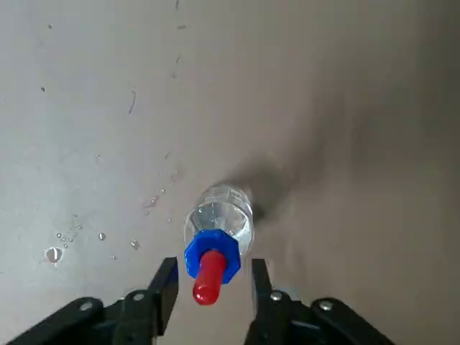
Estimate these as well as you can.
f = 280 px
- what is distance of the bottle to the camera
Measure in mm.
- About 217 millimeters.
- Do you know how wide the red-topped dropper is? Measure in mm.
- 13 millimeters
- What's the straight distance from the red-topped dropper seen at (213, 262) over to the bottle seen at (223, 211)? Measure in mm.
- It comes to 61 millimeters.
- What's the range from the camera to the red-topped dropper? Measure in mm.
- The camera is 161 millimeters from the red-topped dropper.
